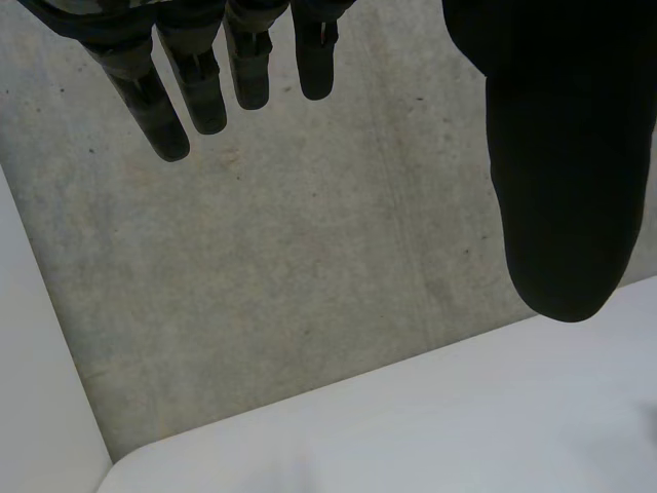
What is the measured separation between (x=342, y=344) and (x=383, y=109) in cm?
39.9

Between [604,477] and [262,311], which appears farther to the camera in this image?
[262,311]

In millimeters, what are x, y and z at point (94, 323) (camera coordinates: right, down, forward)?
(-368, 115, 629)

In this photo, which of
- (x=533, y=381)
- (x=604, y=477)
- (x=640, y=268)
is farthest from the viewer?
(x=640, y=268)

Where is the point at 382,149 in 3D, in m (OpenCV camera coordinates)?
(0.088, -0.166, 0.667)

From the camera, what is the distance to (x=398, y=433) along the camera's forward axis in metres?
0.521

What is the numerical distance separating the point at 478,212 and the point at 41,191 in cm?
70.1

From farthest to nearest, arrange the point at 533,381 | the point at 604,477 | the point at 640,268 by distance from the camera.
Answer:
the point at 640,268 → the point at 533,381 → the point at 604,477

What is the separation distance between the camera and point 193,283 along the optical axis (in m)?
0.644

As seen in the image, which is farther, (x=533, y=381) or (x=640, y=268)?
(x=640, y=268)

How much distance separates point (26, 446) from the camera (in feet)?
1.551

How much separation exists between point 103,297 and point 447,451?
1.775ft

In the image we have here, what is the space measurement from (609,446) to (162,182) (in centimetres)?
66.1

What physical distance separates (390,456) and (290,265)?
319 millimetres

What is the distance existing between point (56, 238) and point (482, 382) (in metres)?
0.670

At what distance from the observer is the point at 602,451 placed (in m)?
0.410

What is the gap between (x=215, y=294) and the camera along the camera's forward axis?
0.650 metres

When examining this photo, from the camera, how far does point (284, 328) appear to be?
672 millimetres

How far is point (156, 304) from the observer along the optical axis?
2.096ft

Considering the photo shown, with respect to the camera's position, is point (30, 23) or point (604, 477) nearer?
point (604, 477)

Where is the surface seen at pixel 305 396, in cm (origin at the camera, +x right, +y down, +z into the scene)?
(-4.0, 24.5, 67.0)

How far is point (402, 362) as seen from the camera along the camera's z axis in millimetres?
702

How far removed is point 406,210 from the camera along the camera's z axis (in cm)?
68.4
